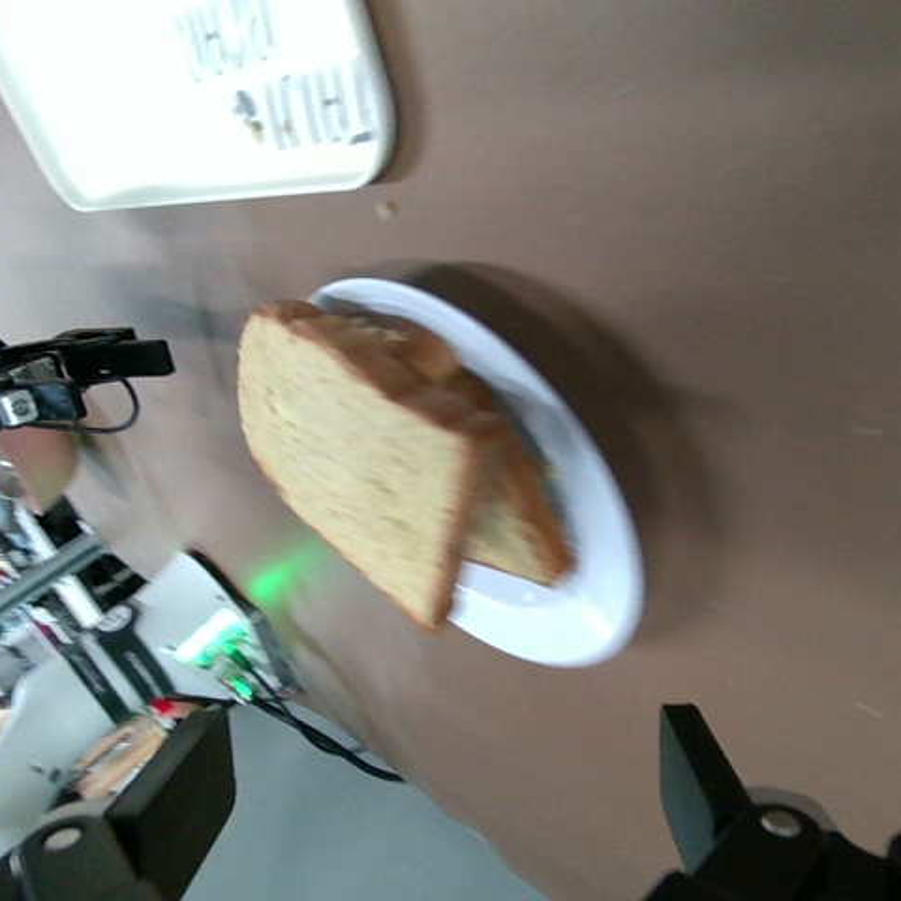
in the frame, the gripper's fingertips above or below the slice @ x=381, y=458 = below
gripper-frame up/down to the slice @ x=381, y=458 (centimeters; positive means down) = -4.2
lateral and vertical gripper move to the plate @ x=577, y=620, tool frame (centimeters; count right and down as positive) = (5.1, 4.1)
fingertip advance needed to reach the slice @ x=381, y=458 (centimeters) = 13.3
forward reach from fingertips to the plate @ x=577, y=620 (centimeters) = 18.0
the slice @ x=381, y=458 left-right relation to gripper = left
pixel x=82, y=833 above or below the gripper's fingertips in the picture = below
